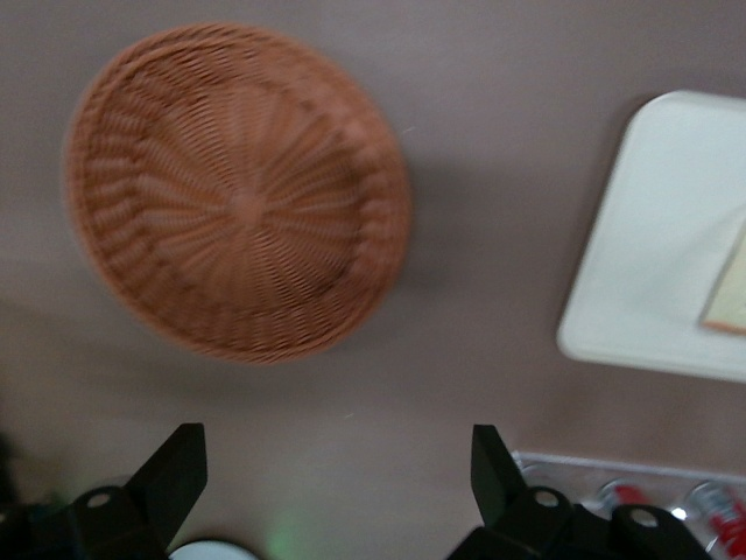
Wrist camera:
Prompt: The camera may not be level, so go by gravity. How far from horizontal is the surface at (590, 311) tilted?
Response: 2 deg

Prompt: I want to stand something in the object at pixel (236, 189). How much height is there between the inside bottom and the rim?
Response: 4.5 centimeters

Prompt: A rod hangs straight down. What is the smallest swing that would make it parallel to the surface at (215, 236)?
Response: 87 deg

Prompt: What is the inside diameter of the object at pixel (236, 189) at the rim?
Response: 27.4 centimeters

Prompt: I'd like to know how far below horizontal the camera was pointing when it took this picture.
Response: 67 deg

